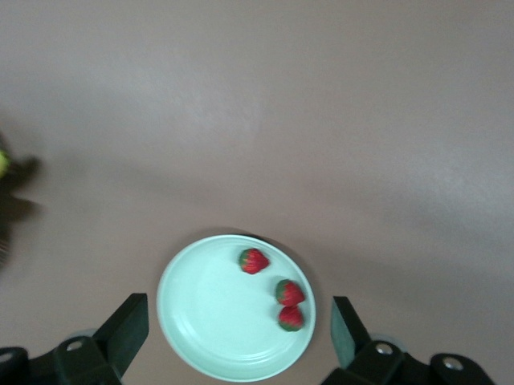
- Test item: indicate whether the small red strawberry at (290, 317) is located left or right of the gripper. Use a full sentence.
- With respect to the fingers, the small red strawberry at (290, 317) is located on the right.
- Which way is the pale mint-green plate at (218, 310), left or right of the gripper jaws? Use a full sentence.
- To center on the pale mint-green plate at (218, 310), the arm must translate left.
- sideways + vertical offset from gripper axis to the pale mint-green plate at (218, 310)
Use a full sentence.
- In the end effector's frame, pointing the fingers straight at the pale mint-green plate at (218, 310) calls for a shift of 4.4 centimetres left and 11.3 centimetres down.
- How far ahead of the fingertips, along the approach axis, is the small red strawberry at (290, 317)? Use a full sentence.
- The axial distance from the jaws to the small red strawberry at (290, 317) is 20.4 centimetres.
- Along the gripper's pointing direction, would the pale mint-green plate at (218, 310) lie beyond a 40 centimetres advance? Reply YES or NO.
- NO.
